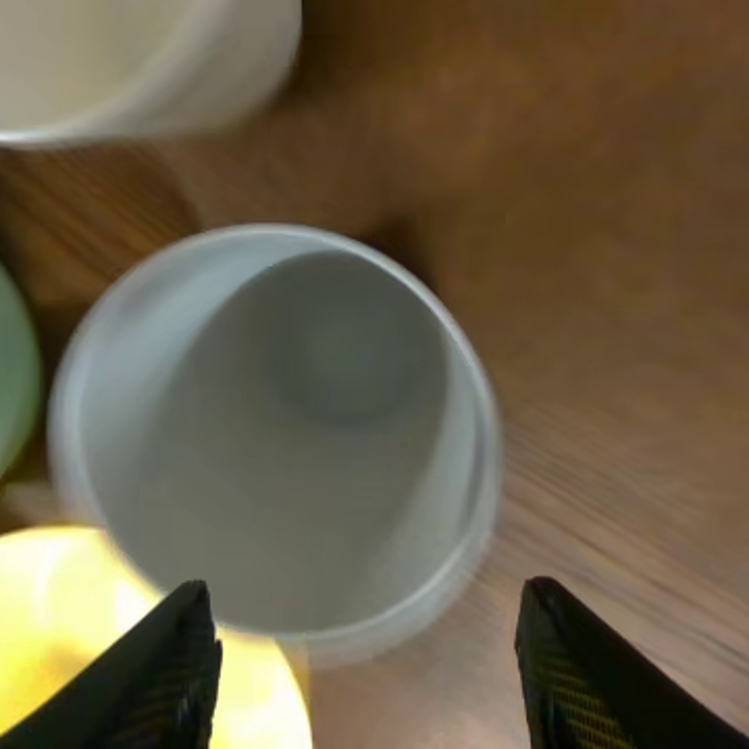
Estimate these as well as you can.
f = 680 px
If a crop mistakenly cut the part of the yellow bowl at (x=32, y=602) out of the photo, which half was kept, left or right? Answer: Right.
Were the yellow bowl at (x=32, y=602) exchanged with an item placed at the very middle of the picture, in which direction, left or right, would the yellow bowl at (x=32, y=602) be carried? Answer: Right.
